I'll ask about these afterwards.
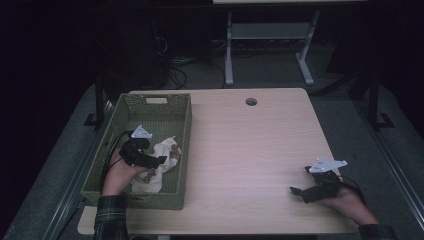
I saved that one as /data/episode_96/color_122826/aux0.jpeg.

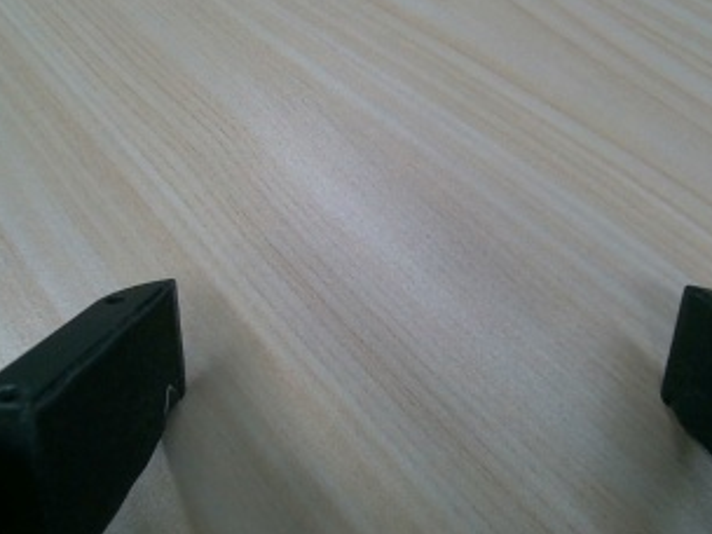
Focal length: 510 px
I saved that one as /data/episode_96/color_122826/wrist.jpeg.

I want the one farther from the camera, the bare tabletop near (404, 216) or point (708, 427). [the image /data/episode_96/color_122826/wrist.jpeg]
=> bare tabletop near (404, 216)
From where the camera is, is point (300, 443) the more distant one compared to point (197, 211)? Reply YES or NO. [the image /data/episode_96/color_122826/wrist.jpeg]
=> NO
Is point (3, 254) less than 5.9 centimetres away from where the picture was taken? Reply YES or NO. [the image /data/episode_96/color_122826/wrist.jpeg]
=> NO
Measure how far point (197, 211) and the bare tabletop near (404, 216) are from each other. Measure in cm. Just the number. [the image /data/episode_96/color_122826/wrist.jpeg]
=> 4.7
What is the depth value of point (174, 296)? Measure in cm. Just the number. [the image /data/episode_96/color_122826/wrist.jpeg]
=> 8.3
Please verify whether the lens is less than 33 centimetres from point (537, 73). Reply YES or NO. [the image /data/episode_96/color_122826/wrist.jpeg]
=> YES
